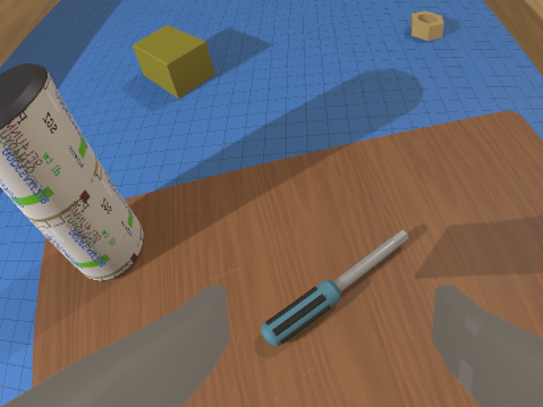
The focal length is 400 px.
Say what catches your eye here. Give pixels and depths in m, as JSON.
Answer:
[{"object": "nut", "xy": [427, 29], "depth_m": 0.346}, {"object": "block", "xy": [175, 60], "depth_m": 0.324}, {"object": "screwdriver", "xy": [323, 296], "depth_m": 0.201}, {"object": "can", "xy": [52, 171], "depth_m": 0.173}]

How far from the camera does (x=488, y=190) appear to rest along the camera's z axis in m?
0.238

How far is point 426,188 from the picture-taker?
24.8 centimetres

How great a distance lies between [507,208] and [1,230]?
1.284 ft

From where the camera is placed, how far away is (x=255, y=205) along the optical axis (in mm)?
263

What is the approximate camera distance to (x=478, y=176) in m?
0.246

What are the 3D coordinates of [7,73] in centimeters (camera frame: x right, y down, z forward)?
(-13.7, -6.2, 16.7)

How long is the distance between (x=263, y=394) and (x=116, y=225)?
124 mm

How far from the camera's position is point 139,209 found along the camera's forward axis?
10.94 inches

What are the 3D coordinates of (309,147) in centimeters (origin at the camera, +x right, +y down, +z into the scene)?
(2.8, -4.1, 28.8)

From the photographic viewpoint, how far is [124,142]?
32.8 centimetres

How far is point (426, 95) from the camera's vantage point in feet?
1.000

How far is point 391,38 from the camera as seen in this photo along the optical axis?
36.5cm
